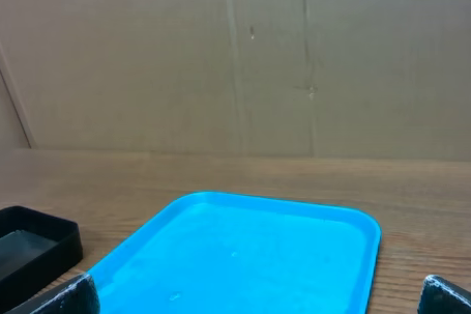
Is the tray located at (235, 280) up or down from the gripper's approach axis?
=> Down
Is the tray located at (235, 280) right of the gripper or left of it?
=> Left
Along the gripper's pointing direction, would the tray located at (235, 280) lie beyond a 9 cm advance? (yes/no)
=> Yes
